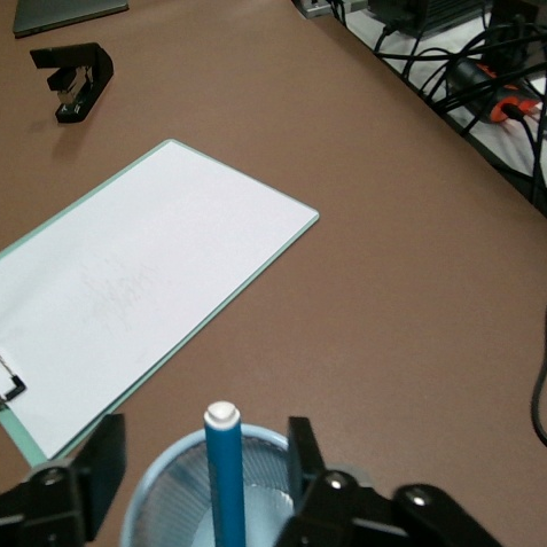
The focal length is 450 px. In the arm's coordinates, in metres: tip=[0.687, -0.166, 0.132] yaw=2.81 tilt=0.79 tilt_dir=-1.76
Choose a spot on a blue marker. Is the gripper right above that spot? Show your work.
Blue marker: at (224, 432)
Going straight down, the gripper lands at: (220, 457)
Error right in the picture ≈ 0.003 m
Error up in the picture ≈ 0.006 m
Picture right, in the arm's axes = (cos(yaw), sin(yaw)) = (cos(2.81), sin(2.81)) = (-0.946, 0.326)
Picture up, in the arm's axes = (-sin(yaw), cos(yaw)) = (-0.326, -0.946)
Move = error right × picture right + error up × picture up = 0.003 × (-0.946, 0.326) + 0.006 × (-0.326, -0.946) = (-0.005, -0.005) m
Goal = tip + move = (0.687, -0.166) + (-0.005, -0.005) = (0.682, -0.171) m
Distance to move = √((-0.005)² + (-0.005)²) = 0.007 m
Lined up (within 0.02 m)? 0.007 < 0.02, so yes
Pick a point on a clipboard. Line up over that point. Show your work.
Clipboard: at (65, 321)
Going straight down, the gripper lands at: (220, 457)
Error right in the picture ≈ -0.150 m
Error up in the picture ≈ 0.148 m
Picture right, in the arm's axes = (cos(yaw), sin(yaw)) = (cos(2.81), sin(2.81)) = (-0.946, 0.326)
Picture up, in the arm's axes = (-sin(yaw), cos(yaw)) = (-0.326, -0.946)
Move = error right × picture right + error up × picture up = -0.150 × (-0.946, 0.326) + 0.148 × (-0.326, -0.946) = (0.094, -0.189) m
Goal = tip + move = (0.687, -0.166) + (0.094, -0.189) = (0.781, -0.355) m
Distance to move = √(0.094² + (-0.189)²) = 0.211 m
Lined up before moving (within 0.02 m)? 0.211 ≥ 0.02, so no
